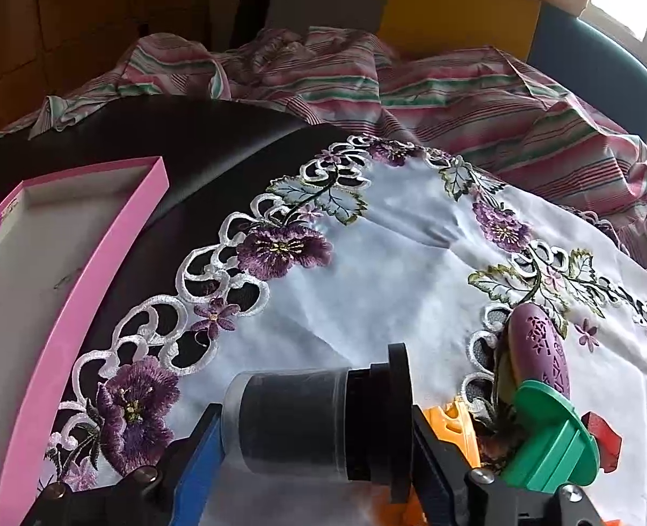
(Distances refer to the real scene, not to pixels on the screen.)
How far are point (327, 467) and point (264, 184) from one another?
0.23m

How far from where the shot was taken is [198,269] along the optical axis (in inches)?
7.76

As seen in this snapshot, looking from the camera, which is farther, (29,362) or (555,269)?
(555,269)

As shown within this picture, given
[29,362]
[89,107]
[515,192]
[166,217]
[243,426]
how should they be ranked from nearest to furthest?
[243,426], [29,362], [166,217], [515,192], [89,107]

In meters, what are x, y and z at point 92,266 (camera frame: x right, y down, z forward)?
(-0.129, -0.004, 0.154)

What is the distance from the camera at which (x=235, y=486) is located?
11.4 cm

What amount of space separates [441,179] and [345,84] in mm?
320

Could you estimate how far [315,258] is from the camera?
0.21 m

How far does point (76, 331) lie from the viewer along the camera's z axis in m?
0.14

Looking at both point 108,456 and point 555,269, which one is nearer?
point 108,456

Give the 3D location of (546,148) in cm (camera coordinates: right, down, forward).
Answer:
(32.8, -18.6, 39.1)

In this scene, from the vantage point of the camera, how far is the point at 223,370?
5.99 inches

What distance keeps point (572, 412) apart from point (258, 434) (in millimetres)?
151

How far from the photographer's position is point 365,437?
0.09 meters

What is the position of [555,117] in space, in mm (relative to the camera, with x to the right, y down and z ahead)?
(349, -241, 378)

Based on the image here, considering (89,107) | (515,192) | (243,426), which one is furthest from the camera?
(89,107)

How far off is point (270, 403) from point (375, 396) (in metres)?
0.03

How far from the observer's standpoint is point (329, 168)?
0.964ft

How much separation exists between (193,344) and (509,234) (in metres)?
0.27

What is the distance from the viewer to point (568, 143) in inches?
14.27

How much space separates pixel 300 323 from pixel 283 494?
3.56 inches

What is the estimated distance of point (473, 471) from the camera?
0.215 ft

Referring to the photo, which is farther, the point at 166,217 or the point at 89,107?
the point at 89,107
